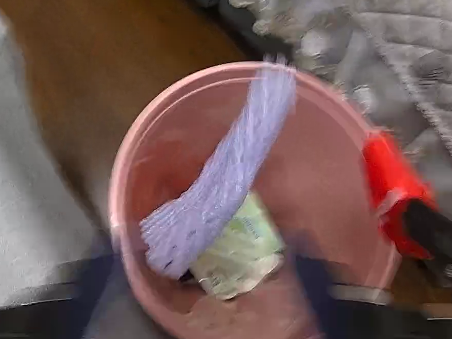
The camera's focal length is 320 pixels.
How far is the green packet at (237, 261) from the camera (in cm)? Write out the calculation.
Physical span: about 12.8 cm
Edge pixels: (212, 294), (271, 220)
Span in the image = sqrt((271 - 212)^2 + (294 - 220)^2) = 95 px
Distance from the camera = focal length * physical span / span in the image = 320 * 12.8 / 95 = 43.1 cm
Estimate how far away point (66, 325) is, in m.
0.073
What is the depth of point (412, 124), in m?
0.348
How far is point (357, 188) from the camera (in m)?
0.291
